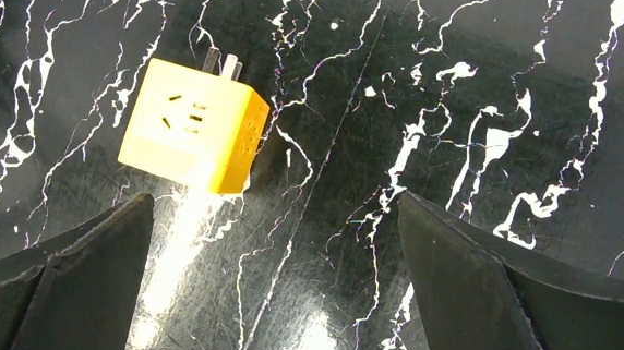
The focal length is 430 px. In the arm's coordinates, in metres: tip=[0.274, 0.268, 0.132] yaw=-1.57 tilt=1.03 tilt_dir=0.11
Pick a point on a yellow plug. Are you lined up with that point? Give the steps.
Yellow plug: at (195, 125)
Where the gripper would land, going straight down: (311, 208)
Offset right in the image ≈ -0.051 m
Offset up in the image ≈ 0.042 m
Image right, in the arm's axes = (cos(yaw), sin(yaw)) = (cos(-1.57), sin(-1.57)) = (0.001, -1.000)
Image up, in the arm's axes = (-sin(yaw), cos(yaw)) = (1.000, 0.001)
Move = offset right · image right + offset up · image up = -0.051 · (0.001, -1.000) + 0.042 · (1.000, 0.001) = (0.042, 0.051) m
New position = tip + move = (0.274, 0.268) + (0.042, 0.051) = (0.316, 0.319) m
Distance to move = √(0.042² + 0.051²) = 0.066 m
Lined up (within 0.02 m)? 0.066 ≥ 0.02, so no
